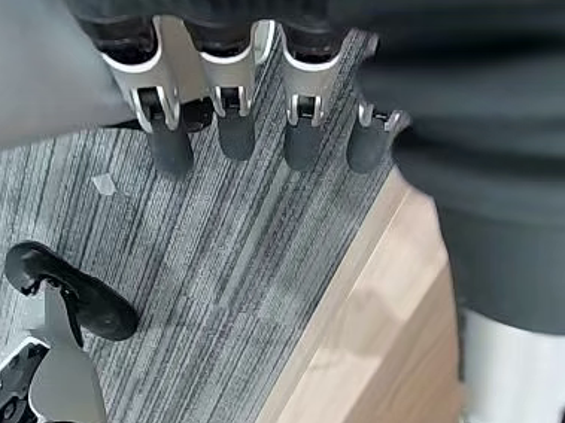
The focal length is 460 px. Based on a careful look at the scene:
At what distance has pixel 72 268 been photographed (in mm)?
583

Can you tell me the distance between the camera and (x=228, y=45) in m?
0.124

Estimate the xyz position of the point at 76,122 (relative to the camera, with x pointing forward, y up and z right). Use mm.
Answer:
(153, 28, -66)

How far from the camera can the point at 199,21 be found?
8.8 cm

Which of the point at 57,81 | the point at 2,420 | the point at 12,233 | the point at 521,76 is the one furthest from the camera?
the point at 12,233

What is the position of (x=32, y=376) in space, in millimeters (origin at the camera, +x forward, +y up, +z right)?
(398, -148, -227)

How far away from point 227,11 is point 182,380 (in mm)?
682

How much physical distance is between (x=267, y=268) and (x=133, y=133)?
0.241m

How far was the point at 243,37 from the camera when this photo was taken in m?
0.123

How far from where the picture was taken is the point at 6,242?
563mm

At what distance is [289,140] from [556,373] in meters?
0.124

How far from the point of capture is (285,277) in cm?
64.6

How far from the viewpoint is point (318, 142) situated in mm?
171

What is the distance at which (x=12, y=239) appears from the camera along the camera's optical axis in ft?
1.846

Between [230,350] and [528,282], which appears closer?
[528,282]

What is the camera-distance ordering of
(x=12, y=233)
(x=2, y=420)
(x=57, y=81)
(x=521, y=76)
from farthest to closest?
(x=12, y=233) → (x=2, y=420) → (x=57, y=81) → (x=521, y=76)

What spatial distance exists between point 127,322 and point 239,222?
0.207 meters

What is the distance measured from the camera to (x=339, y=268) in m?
0.651

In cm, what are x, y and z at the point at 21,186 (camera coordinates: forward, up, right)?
(54.4, 2.8, -30.4)

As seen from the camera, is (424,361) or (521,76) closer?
(521,76)

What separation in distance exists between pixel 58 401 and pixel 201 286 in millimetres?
270

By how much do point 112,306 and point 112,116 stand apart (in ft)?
1.632

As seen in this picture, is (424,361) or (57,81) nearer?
(57,81)
